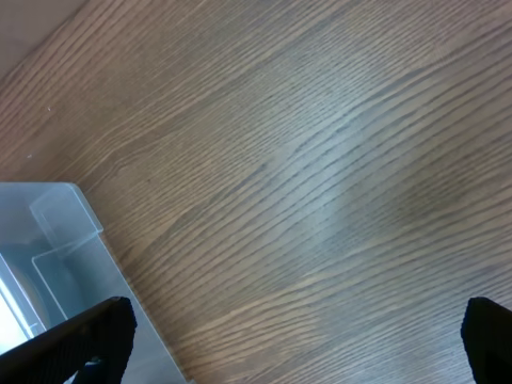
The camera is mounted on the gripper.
[INFO] the container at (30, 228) offset left or right of the jaws: 0.27 m to the left
[INFO] forward distance from fingertips along the gripper's pointing direction to the container: 0.23 m
